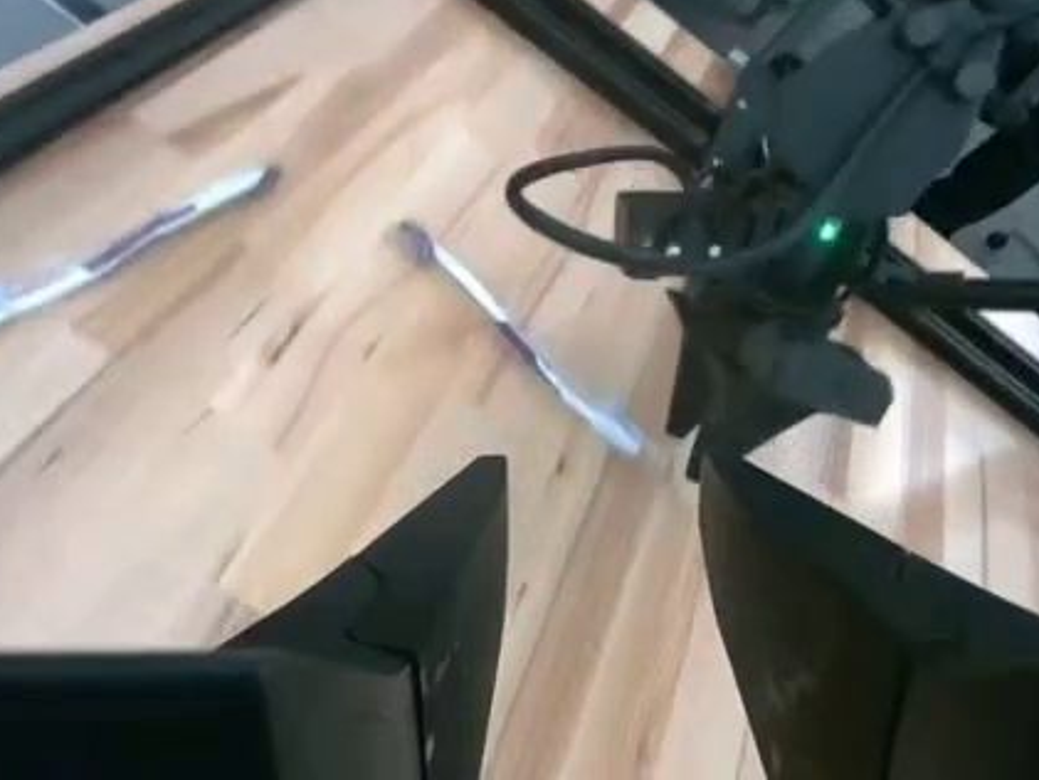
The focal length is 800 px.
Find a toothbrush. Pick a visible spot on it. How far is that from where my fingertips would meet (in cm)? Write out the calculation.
Where the fingertips would meet: pixel (614, 483), depth ≈ 11.0 cm
Toothbrush: pixel (615, 425), depth ≈ 46.3 cm
Forward = object depth - fingertip depth = 46.3 - 11.0 = 35.3 cm
Right of the fingertips ≈ 3.3 cm
Down from the fingertips ≈ 2.9 cm
Straight-line distance = sqrt(forward^2 + right^2 + down^2) = sqrt(35.3^2 + 3.3^2 + 2.9^2) = 35.6 cm
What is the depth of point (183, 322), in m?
0.369
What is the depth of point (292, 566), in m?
0.336
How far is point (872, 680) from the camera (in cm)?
6.4
